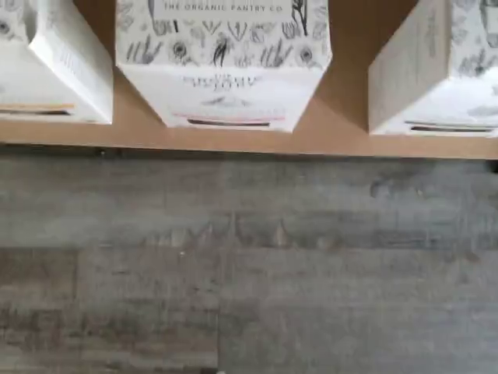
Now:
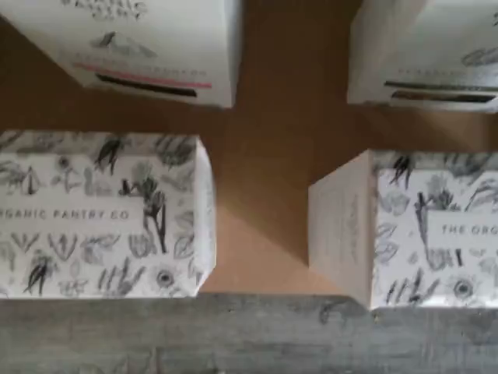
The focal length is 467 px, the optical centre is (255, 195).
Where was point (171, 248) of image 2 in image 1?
[311, 32]
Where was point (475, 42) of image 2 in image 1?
out of view
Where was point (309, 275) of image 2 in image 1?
[370, 138]
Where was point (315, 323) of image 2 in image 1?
[367, 196]
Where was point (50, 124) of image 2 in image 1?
hidden
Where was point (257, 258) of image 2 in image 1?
[326, 126]
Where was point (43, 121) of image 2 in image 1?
hidden
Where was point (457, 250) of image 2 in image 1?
out of view
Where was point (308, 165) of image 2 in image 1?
[368, 50]
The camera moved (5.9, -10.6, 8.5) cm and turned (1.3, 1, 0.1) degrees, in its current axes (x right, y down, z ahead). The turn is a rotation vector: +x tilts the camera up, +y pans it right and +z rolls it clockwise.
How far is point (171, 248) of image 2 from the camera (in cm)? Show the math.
Same point in image 1: (311, 32)
Lens distortion: small
With the camera's turn undone = (311, 32) rotated by (-1.3, -1, -0.1) degrees = (302, 44)
Parallax in y = 44 - 248 = -204 px
Pixels from centre = 44 - 195 = -151 px
Depth = (focal length * move down - pixels from centre * move ahead) / parallax = (467 * (-10.6) - (-151) * 8.5) / (-204) = (-4950.2 - (-1283.5)) / (-204) = -3666.7 / (-204) = 18.0 cm
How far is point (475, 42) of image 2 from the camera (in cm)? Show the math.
Same point in image 1: out of view, so can't triangulate
Depth ≈ 24.9 cm
